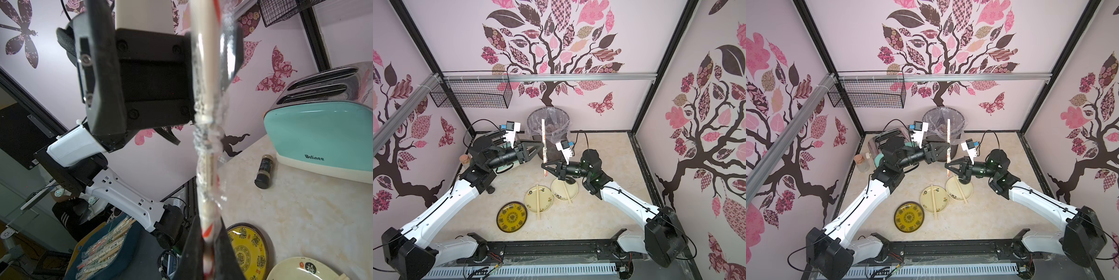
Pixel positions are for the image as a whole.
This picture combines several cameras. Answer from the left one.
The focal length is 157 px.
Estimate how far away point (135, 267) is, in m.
0.559
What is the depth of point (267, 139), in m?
0.665
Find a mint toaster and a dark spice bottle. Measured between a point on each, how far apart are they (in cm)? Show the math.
Mint toaster: pixel (329, 135), depth ≈ 32.5 cm
Dark spice bottle: pixel (263, 170), depth ≈ 49.9 cm
Gap across the image ≈ 12.9 cm
Depth gap = 49.9 - 32.5 = 17.4 cm
Total distance = √(gap across the image² + depth gap²) = √(12.9² + 17.4²) = 21.7 cm
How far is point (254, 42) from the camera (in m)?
0.617
